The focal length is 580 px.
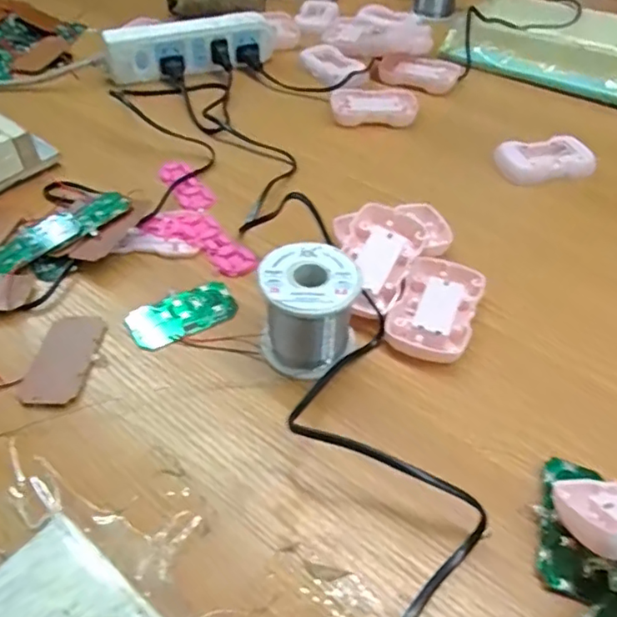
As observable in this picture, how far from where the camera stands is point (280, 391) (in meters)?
0.37

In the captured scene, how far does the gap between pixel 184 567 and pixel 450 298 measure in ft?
0.80

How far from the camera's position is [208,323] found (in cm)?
40.7

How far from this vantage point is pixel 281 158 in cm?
56.1

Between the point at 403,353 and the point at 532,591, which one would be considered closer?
the point at 532,591

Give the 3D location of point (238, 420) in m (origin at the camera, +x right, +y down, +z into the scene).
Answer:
(-0.043, 0.068, 0.353)

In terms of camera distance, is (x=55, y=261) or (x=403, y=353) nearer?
(x=403, y=353)

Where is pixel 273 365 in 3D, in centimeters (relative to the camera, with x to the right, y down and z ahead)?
(-2.3, 3.7, 38.0)

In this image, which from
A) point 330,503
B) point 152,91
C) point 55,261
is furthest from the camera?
point 152,91

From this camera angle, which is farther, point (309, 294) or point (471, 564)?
point (309, 294)

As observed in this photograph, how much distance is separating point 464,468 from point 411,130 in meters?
0.39

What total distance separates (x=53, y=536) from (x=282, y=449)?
12.7cm

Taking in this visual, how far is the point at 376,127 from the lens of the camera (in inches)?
23.57

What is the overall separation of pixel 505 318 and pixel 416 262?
75 mm

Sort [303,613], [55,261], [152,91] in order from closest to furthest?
1. [303,613]
2. [55,261]
3. [152,91]

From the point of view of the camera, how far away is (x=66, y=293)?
1.421ft

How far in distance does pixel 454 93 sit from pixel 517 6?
0.808 feet

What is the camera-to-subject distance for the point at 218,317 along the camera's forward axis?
0.41 metres

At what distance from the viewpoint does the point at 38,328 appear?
40.7cm

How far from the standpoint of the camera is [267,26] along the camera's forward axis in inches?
27.75

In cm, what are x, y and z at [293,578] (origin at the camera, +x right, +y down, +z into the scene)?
(-0.7, 13.4, 28.9)

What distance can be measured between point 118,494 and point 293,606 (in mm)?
112

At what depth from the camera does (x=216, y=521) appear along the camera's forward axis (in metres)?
0.31
